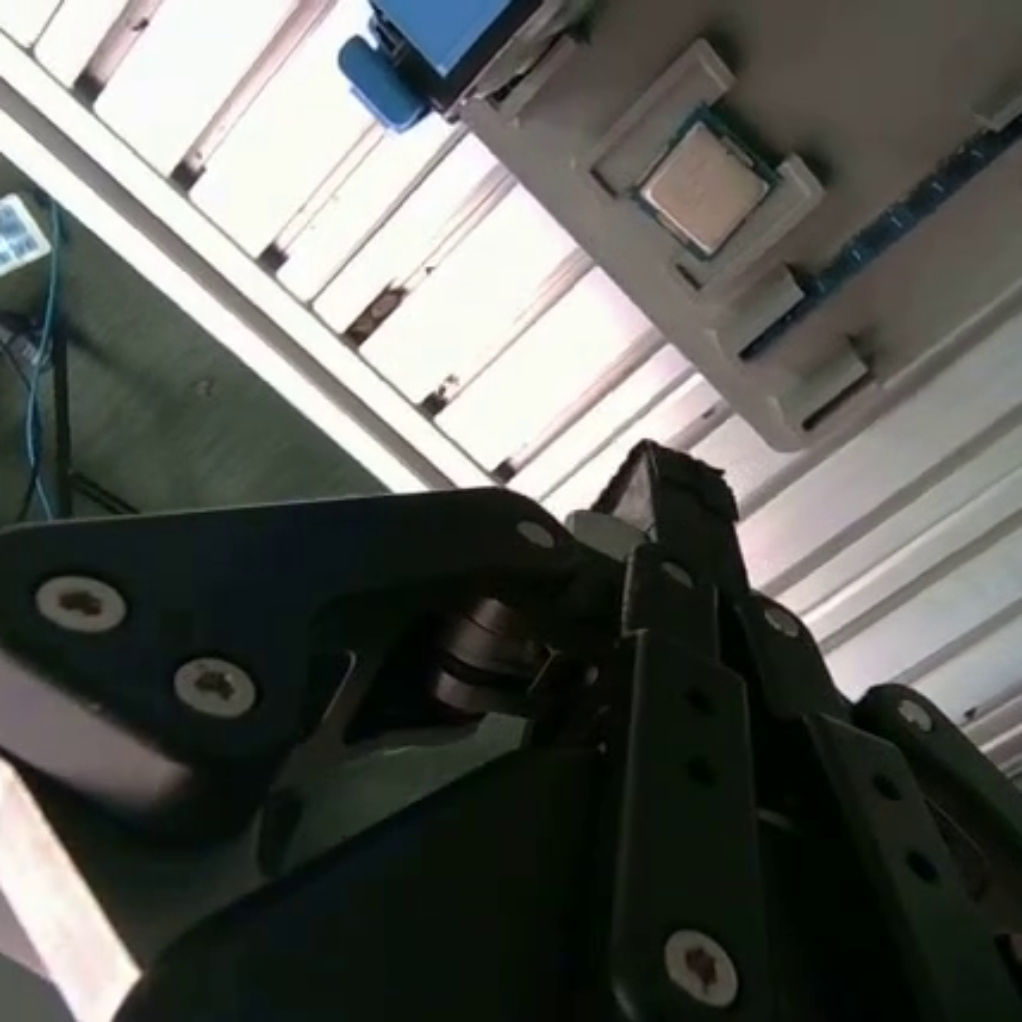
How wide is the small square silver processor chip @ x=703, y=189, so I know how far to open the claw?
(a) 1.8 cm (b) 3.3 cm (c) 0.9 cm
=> (b) 3.3 cm
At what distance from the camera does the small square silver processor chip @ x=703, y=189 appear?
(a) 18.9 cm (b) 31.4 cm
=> (b) 31.4 cm
